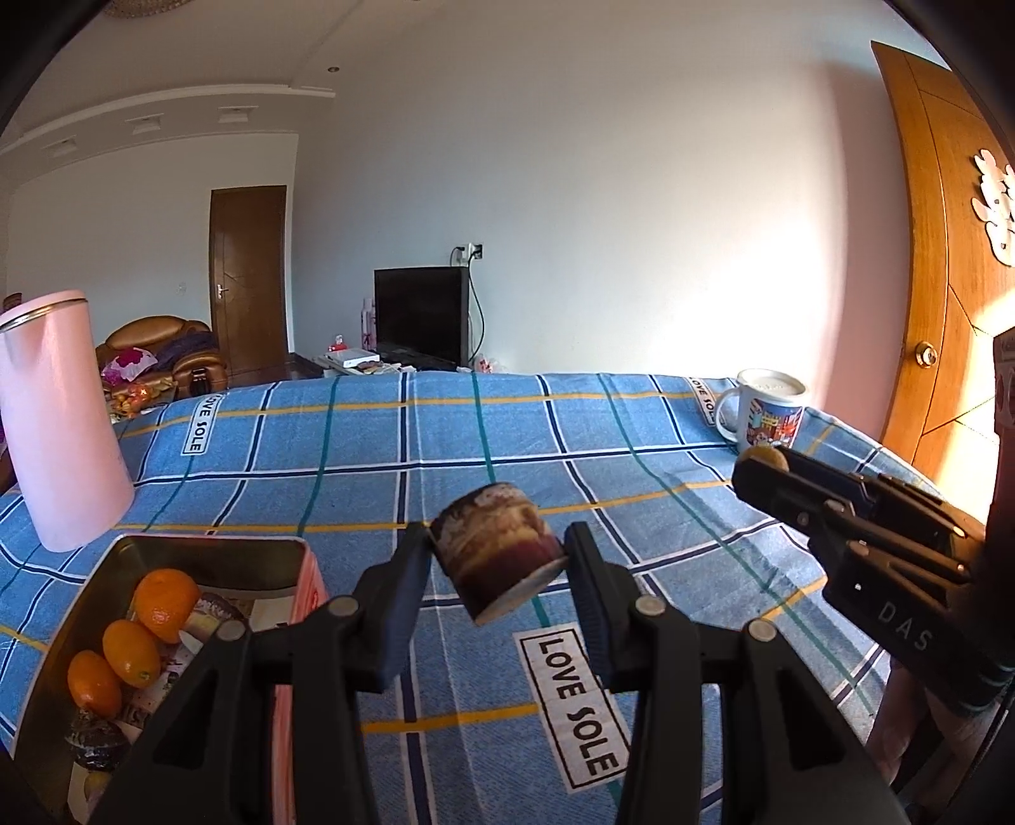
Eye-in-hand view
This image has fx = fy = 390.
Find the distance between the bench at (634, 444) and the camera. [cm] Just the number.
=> 40.6
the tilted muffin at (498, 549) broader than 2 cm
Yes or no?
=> yes
